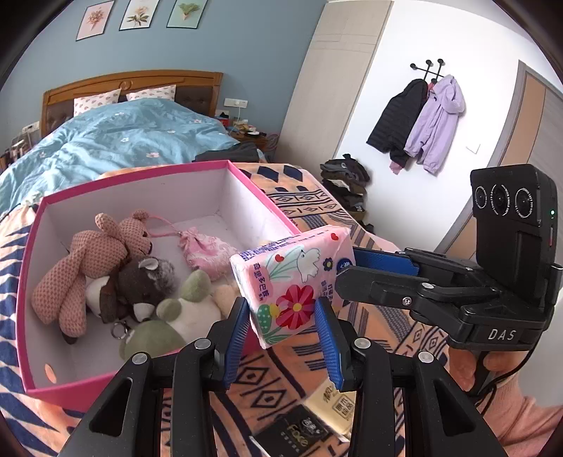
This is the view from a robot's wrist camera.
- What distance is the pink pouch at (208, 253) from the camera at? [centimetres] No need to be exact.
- It's about 26 cm away.
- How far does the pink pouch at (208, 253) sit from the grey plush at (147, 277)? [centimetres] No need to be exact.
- That's roughly 9 cm.
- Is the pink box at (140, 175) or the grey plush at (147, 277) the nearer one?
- The grey plush is the nearer one.
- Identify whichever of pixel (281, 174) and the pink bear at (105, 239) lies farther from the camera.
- That's pixel (281, 174).
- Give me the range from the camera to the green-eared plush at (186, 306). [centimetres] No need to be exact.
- It's roughly 18 cm from the lens.
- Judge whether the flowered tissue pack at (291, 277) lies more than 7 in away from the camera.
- no
